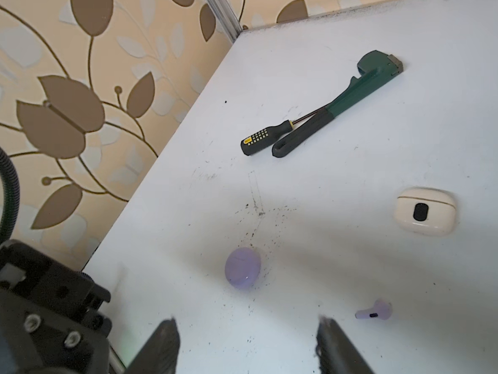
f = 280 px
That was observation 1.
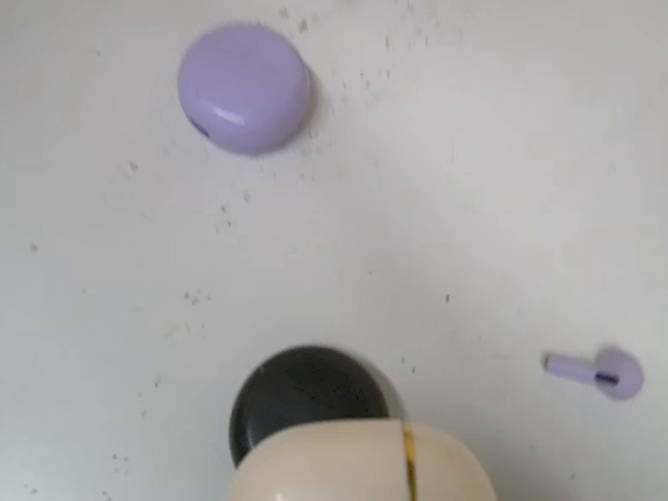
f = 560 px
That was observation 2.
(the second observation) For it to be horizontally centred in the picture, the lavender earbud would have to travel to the left.
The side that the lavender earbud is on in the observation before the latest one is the right.
